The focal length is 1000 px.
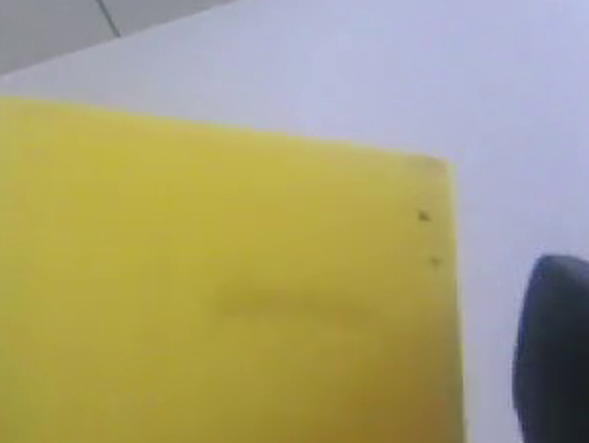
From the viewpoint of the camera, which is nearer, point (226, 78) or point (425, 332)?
point (425, 332)

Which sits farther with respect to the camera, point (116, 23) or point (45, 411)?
point (116, 23)

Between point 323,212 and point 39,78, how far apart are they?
0.257ft

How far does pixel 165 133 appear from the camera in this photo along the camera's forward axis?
12.3 centimetres

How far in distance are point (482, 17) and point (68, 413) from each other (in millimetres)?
138

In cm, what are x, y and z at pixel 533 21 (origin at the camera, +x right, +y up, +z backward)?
(5.1, 4.3, -21.7)

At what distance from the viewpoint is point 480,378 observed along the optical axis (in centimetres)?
19.0

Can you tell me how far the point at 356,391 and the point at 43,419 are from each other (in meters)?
0.036

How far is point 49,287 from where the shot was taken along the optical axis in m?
0.114

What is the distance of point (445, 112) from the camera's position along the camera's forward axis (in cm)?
20.4

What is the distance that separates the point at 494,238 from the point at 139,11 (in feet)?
0.269

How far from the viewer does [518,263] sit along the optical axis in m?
0.200

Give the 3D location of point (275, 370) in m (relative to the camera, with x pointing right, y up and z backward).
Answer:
(-0.002, -0.017, -0.118)

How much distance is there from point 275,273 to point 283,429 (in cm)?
1.8

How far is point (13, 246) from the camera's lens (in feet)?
0.374

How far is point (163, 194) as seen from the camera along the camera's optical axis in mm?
121

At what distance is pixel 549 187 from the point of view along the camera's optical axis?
0.677ft

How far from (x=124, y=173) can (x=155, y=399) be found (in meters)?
0.027

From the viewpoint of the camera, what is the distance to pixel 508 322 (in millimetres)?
195

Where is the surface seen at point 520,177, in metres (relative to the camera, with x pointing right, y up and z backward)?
(0.045, 0.009, -0.205)

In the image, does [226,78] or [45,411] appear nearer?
[45,411]
